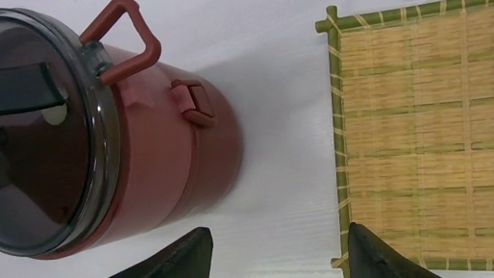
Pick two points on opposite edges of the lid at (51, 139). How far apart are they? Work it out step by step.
True size ≈ 13.1 cm
Endpoints: (51, 19), (51, 251)
Apparent size = 251 - 19 = 232 px
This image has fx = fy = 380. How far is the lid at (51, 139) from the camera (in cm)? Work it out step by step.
Depth = focal length · true size / apparent size = 380 · 13.1 / 232 = 21.5 cm
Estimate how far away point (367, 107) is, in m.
0.318
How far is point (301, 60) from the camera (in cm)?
33.9
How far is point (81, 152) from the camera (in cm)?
20.3
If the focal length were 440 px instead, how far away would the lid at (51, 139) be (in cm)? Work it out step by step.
Depth = focal length · true size / apparent size = 440 · 13.1 / 232 = 24.8 cm
